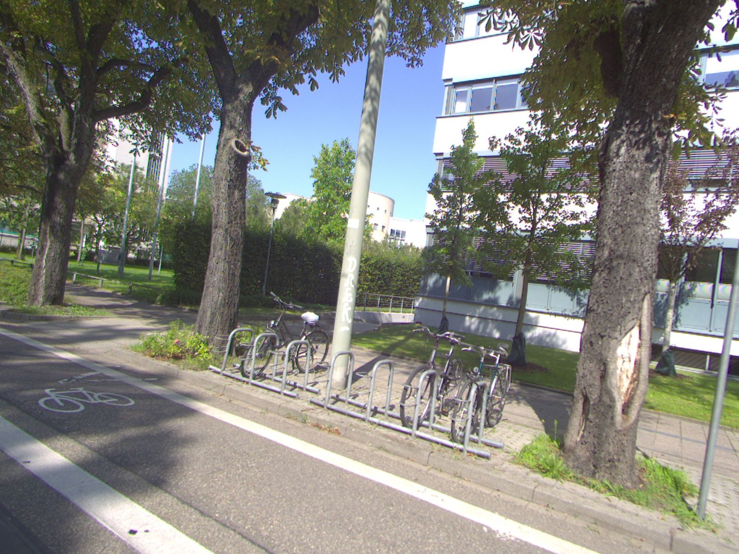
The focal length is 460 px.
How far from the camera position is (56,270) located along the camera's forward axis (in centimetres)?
1106

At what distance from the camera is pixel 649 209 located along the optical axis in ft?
13.1

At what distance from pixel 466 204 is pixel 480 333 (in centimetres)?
522

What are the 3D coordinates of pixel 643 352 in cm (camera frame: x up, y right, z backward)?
(-68, 255, -408)

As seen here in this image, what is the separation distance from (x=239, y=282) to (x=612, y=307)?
5748 mm

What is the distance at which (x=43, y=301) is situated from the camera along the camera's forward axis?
1088 centimetres

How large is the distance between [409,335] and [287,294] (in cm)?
810

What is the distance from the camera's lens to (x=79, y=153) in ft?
36.9

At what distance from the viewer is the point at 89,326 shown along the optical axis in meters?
9.97

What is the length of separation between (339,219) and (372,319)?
452 inches

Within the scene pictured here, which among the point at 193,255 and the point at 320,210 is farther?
the point at 320,210

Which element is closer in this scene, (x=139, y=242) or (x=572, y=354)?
(x=572, y=354)

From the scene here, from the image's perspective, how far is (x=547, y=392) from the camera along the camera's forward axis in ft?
26.3

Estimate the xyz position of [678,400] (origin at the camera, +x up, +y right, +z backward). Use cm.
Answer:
(-228, 591, -831)

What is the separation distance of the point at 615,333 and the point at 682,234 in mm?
10260

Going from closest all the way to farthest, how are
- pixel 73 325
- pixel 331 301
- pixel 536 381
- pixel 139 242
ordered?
1. pixel 536 381
2. pixel 73 325
3. pixel 331 301
4. pixel 139 242

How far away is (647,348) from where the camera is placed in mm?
4045

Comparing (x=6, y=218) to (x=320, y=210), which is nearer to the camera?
(x=320, y=210)

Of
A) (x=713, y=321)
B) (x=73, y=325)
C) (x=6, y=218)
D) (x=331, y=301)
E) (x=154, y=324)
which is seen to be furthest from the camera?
(x=6, y=218)

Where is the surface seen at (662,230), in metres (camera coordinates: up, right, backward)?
(0.43, 2.75, -4.13)

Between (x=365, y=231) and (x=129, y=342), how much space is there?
5142mm

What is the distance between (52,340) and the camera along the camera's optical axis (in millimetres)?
7914

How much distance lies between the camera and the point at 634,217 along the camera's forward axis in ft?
13.2
